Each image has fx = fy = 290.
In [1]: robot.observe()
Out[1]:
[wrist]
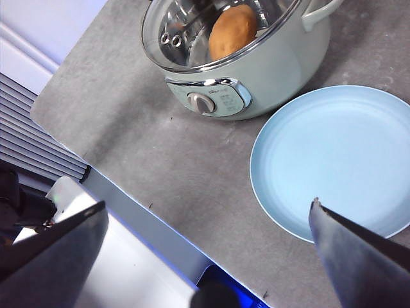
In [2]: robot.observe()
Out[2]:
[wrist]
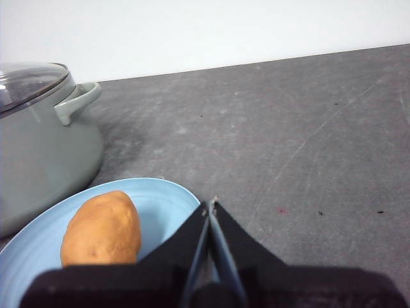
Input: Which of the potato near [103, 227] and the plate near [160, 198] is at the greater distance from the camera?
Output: The plate
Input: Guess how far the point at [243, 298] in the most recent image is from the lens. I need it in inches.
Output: 2.8 inches
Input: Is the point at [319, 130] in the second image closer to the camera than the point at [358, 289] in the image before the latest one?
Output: No
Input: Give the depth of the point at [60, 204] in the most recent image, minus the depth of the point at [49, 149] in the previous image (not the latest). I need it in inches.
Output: -47.5 inches
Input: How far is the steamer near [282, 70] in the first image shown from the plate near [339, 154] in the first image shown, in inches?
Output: 4.9 inches
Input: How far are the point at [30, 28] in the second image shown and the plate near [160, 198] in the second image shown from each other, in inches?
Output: 28.7 inches
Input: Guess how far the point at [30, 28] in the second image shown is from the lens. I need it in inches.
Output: 30.9 inches
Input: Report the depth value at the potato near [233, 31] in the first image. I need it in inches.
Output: 15.1 inches
